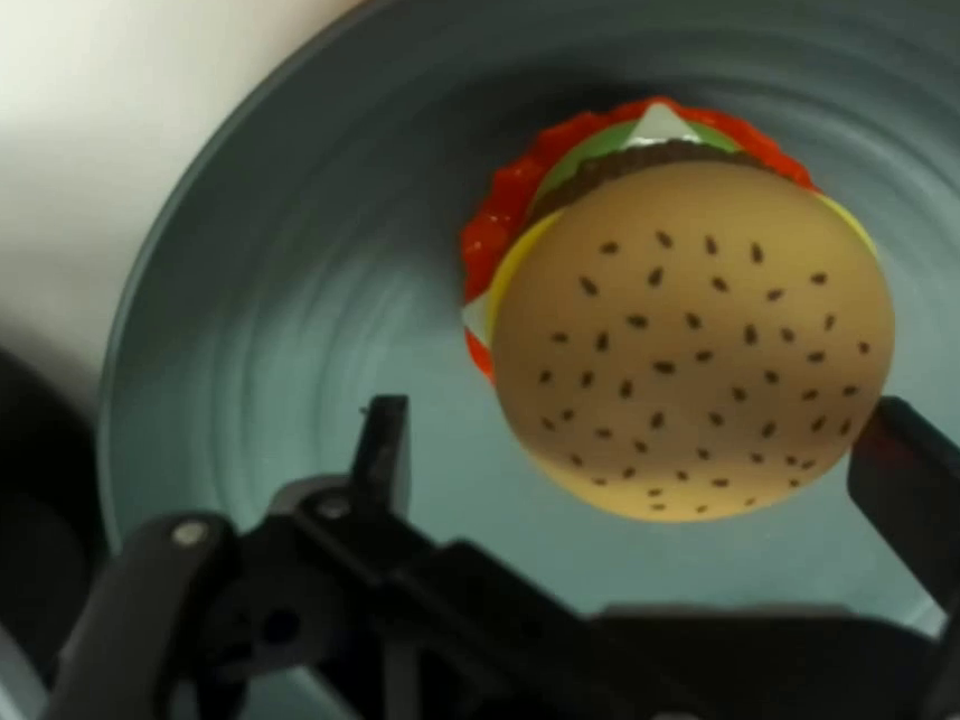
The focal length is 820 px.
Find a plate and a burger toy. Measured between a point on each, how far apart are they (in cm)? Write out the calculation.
Plate: at (264, 305), depth ≈ 18.5 cm
Burger toy: at (696, 351), depth ≈ 12.6 cm
Offset in the image plane ≈ 8.1 cm
Depth offset = 18.5 - 12.6 = 5.9 cm
Distance = √(offset in the image plane² + depth offset²) = √(8.1² + 5.9²) = 10.0 cm
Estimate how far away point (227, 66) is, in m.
0.178
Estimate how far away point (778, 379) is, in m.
0.128
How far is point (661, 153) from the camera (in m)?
0.141
